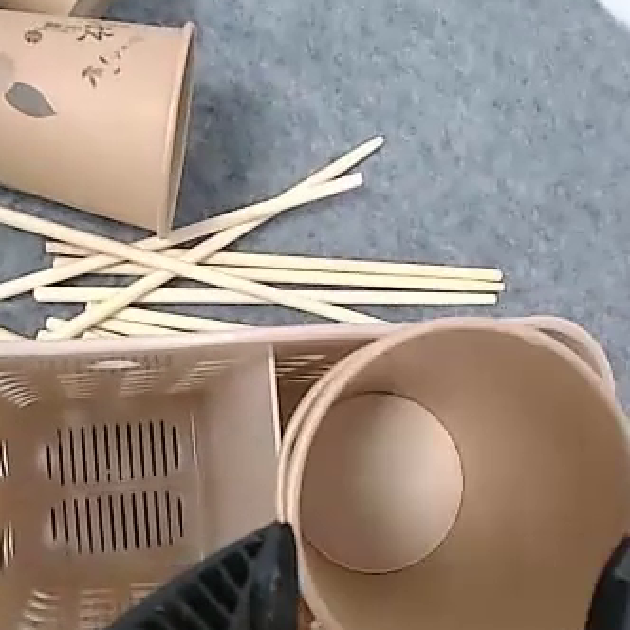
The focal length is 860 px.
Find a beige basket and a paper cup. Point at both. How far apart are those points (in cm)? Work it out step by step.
Beige basket: at (65, 473), depth ≈ 32.1 cm
Paper cup: at (65, 111), depth ≈ 28.7 cm
Offset across the image ≈ 12.3 cm
Depth offset = 32.1 - 28.7 = 3.4 cm
Straight-line distance = √(offset across the image² + depth offset²) = √(12.3² + 3.4²) = 12.8 cm
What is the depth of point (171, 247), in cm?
35.2
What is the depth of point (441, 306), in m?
0.388
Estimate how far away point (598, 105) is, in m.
0.439
